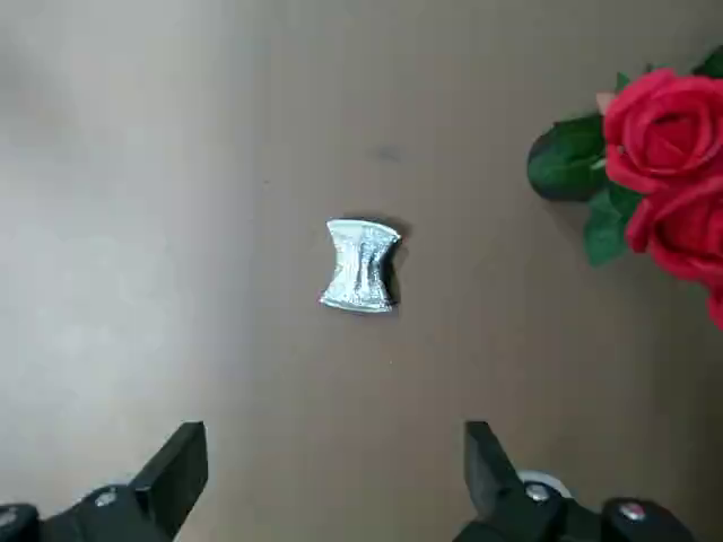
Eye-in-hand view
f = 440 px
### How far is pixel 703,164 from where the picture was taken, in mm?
207 millimetres

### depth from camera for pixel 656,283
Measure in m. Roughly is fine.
0.59 metres

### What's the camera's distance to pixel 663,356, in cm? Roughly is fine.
60 centimetres

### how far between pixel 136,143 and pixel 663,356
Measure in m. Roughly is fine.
0.77 metres

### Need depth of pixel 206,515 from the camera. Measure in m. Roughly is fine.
0.65 metres

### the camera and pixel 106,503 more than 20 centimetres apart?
no

